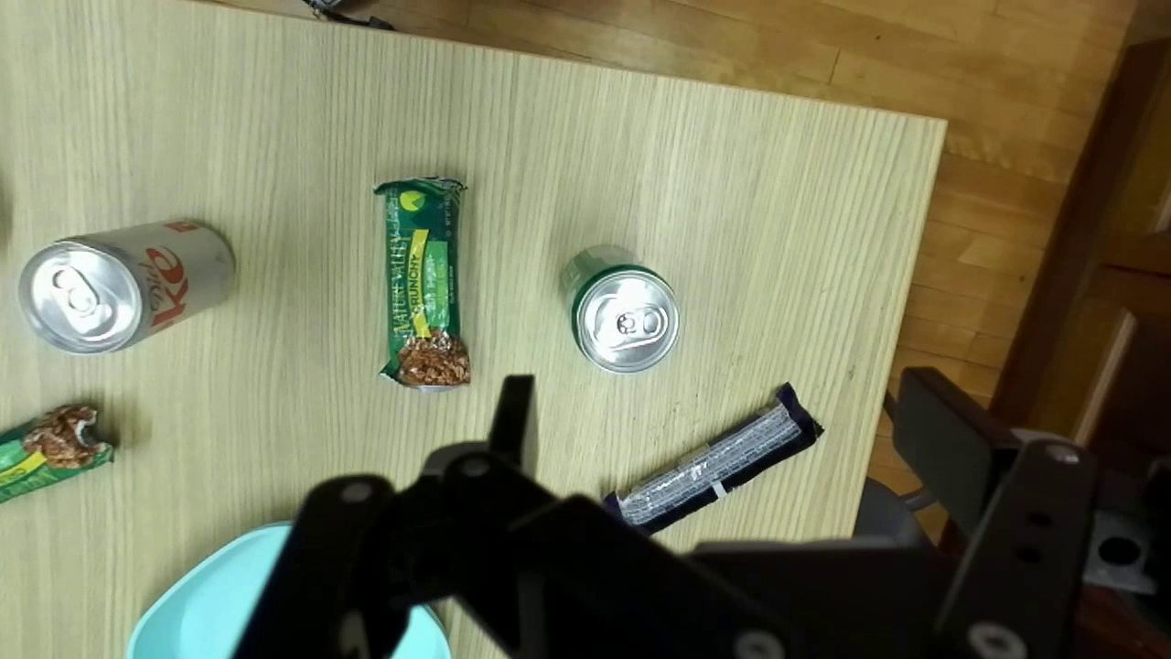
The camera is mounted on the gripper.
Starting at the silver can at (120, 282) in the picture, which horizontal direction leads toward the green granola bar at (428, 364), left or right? right
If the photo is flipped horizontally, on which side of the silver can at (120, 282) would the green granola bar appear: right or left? left
